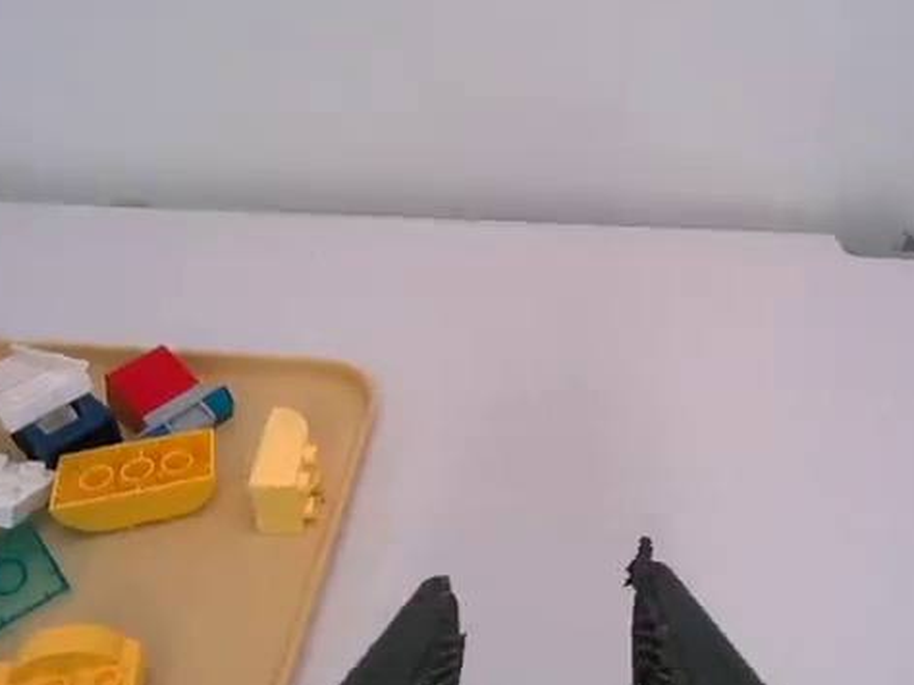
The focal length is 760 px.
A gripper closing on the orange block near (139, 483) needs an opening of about 0.04 meters.
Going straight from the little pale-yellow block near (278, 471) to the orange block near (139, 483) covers 0.06 meters.
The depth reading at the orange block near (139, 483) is 0.32 meters.
